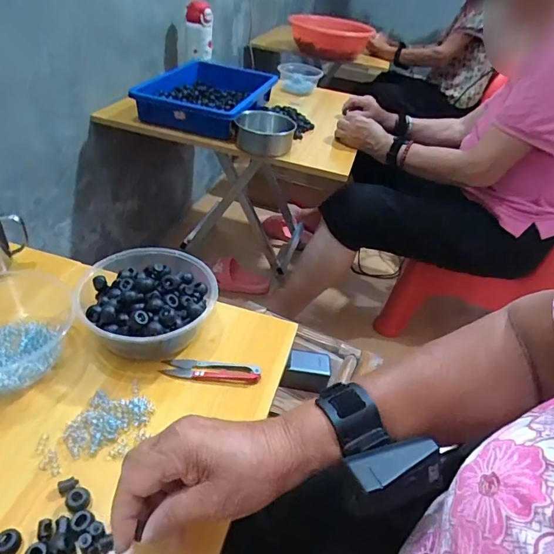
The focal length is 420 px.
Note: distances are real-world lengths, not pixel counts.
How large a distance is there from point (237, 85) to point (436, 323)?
0.84 metres

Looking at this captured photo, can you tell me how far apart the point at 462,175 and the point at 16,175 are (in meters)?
0.87

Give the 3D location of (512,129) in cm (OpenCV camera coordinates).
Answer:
(44.1, -27.6, 79.4)

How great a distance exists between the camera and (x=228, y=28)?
4.747 ft

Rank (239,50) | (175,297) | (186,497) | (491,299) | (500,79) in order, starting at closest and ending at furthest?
(186,497) → (175,297) → (491,299) → (239,50) → (500,79)

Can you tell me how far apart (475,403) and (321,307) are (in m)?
0.95

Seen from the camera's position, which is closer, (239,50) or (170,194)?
(170,194)

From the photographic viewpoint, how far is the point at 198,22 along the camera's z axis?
3.543 ft

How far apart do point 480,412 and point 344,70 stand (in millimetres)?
1884

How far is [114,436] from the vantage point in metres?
0.38

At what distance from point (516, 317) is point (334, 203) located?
658 mm

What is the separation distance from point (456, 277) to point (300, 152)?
1.774 ft

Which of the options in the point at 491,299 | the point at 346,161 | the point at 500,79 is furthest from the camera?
the point at 500,79

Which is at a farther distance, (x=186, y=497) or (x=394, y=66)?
(x=394, y=66)

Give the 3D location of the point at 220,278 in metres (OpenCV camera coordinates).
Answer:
(-0.166, 0.004, 1.254)

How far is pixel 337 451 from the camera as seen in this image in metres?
0.29

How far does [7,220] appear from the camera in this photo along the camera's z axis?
1.619ft

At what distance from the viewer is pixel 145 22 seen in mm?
995

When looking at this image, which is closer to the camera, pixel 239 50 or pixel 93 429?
pixel 93 429

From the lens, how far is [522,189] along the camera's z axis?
0.88 meters

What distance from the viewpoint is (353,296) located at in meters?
1.35

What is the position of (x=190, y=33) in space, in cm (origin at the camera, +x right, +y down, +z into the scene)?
(-22.4, -63.2, 109.6)

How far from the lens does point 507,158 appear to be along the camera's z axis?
0.82 metres
